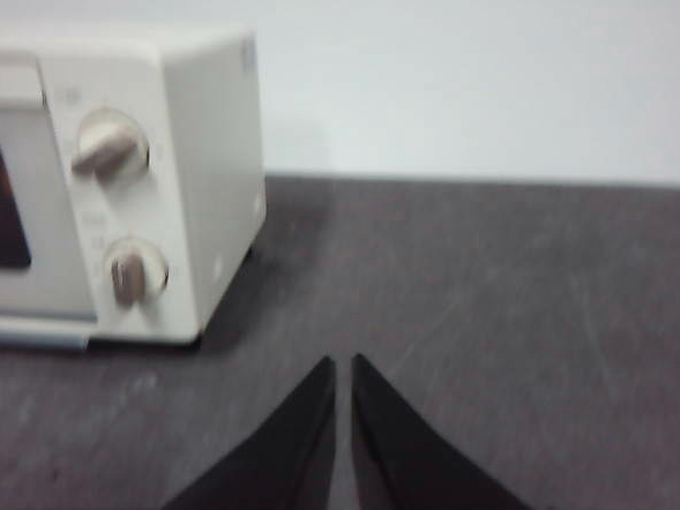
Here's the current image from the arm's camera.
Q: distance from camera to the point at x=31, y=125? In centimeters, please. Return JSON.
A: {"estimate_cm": 27.4}
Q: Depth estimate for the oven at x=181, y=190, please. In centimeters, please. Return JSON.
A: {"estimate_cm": 28.5}
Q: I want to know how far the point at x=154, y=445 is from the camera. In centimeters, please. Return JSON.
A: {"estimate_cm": 28.9}
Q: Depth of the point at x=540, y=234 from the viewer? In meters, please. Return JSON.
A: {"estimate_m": 0.560}
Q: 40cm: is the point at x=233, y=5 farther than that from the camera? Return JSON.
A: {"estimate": true}
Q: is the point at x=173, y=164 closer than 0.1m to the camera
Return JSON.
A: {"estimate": false}
